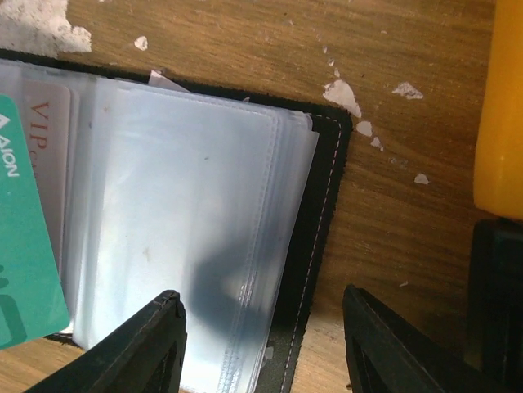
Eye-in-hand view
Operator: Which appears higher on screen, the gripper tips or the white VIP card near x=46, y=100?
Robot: The white VIP card near x=46, y=100 is higher in the shot.
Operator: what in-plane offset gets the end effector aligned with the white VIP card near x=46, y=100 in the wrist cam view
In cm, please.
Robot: Go 7.2 centimetres left and 5.5 centimetres up.
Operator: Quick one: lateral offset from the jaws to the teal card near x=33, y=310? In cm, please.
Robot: 7.6 centimetres left, more or less.
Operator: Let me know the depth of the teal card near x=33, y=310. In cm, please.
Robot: Maybe 10.4 centimetres.
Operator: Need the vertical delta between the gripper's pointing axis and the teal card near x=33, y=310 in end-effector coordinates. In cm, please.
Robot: 0.8 centimetres down.
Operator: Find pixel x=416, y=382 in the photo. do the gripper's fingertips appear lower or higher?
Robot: The gripper's fingertips are higher in the photo.
